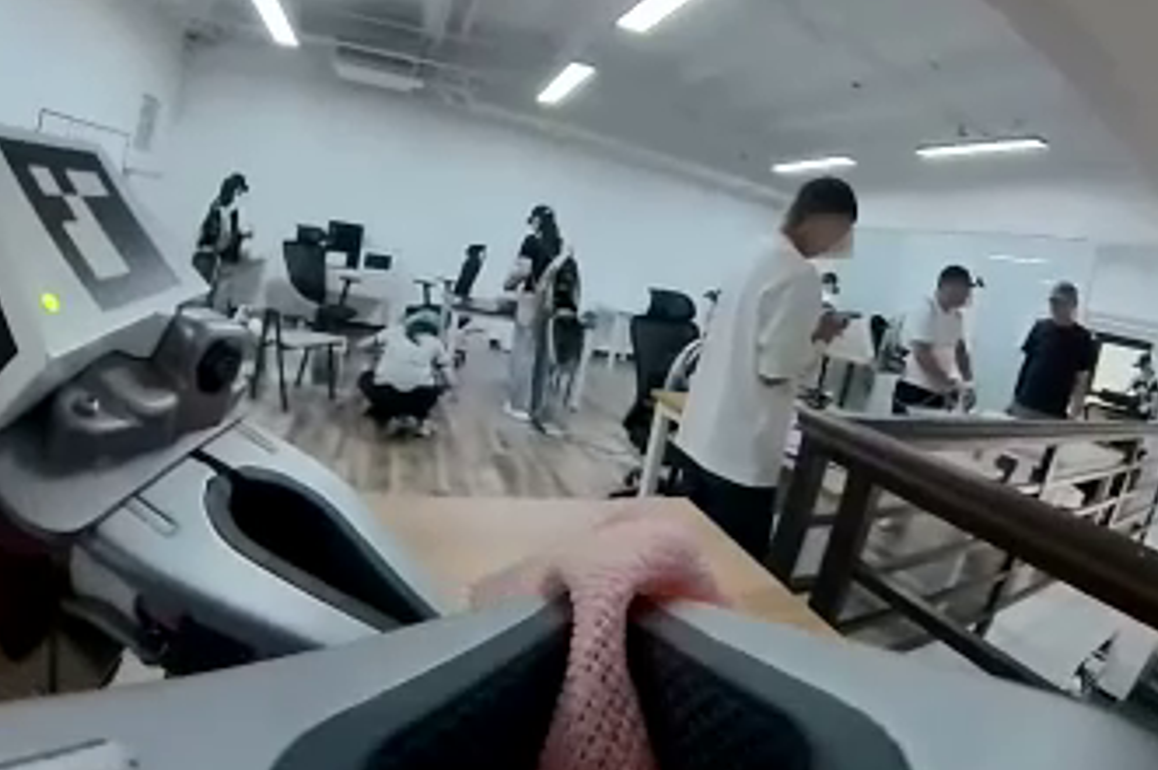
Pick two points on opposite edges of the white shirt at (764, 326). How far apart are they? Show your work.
Real span ≈ 68.6 cm
Edges: (720, 478), (789, 243)
Apparent span = √((789 - 720)² + (478 - 243)²) = 245 px
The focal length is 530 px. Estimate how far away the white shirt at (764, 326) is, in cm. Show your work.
Depth = focal length × real span / apparent span = 530 × 68.6 / 245 = 148.4 cm
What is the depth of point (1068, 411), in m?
3.03
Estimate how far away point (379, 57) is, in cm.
509.5
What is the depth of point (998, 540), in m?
0.65
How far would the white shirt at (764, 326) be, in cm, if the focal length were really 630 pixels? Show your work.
Depth = focal length × real span / apparent span = 630 × 68.6 / 245 = 176.4 cm
